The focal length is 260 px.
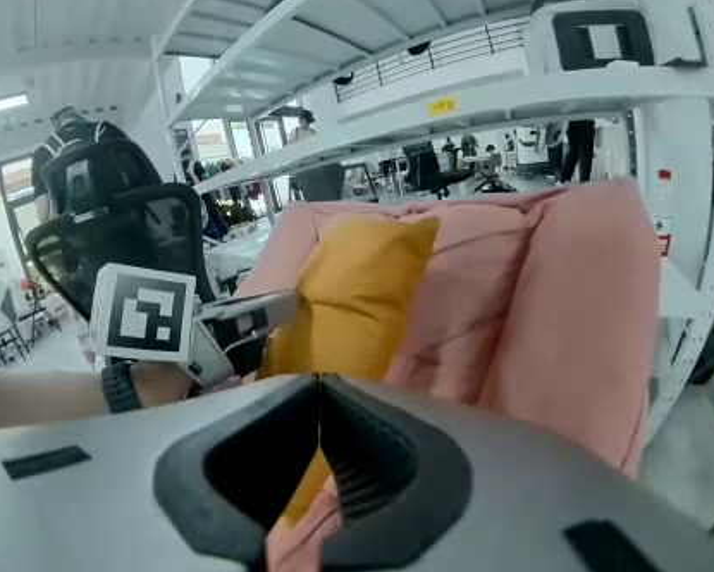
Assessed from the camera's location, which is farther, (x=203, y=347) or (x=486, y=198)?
(x=486, y=198)

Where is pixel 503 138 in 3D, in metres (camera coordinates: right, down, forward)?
(2.989, -2.806, 4.389)

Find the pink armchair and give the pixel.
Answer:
(582, 298)

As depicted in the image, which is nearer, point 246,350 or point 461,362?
point 246,350

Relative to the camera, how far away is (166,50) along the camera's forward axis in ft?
2.743

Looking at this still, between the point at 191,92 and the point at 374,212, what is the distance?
1.055 meters

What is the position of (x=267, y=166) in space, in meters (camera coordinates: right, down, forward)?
(-0.292, -0.393, 0.767)

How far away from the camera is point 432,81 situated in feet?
14.024

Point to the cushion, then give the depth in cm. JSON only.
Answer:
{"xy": [358, 281], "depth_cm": 26.1}

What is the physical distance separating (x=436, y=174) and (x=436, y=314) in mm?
2417

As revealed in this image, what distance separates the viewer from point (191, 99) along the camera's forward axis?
81.9cm

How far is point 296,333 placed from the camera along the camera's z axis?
27.6 centimetres

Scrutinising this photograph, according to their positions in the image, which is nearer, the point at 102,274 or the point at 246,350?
the point at 102,274

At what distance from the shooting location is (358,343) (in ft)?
0.845

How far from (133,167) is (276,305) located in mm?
612

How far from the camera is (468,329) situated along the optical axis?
33.1 cm

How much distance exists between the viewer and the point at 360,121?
545mm

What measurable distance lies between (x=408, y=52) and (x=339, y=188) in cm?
84.2

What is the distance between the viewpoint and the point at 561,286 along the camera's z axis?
8.85 inches
